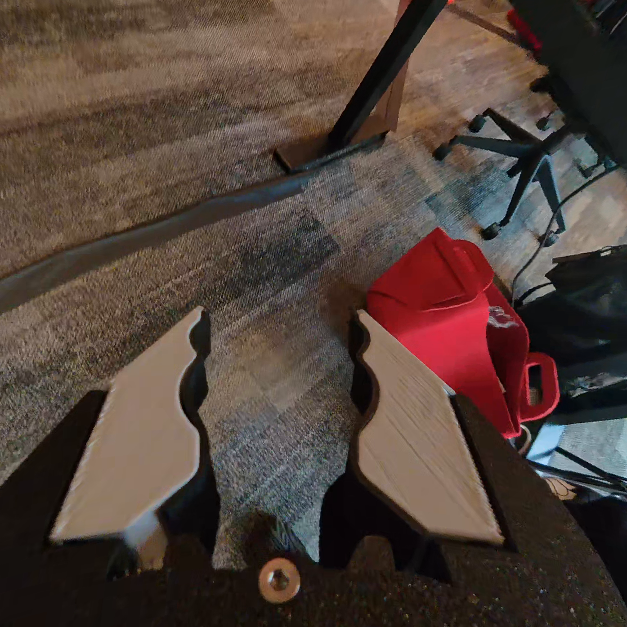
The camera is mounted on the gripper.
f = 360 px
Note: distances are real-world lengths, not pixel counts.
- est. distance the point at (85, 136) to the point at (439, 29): 2022mm.
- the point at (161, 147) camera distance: 999mm.
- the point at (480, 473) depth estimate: 72mm.
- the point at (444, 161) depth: 1650mm.
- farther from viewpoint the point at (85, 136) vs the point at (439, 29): The point at (439, 29).
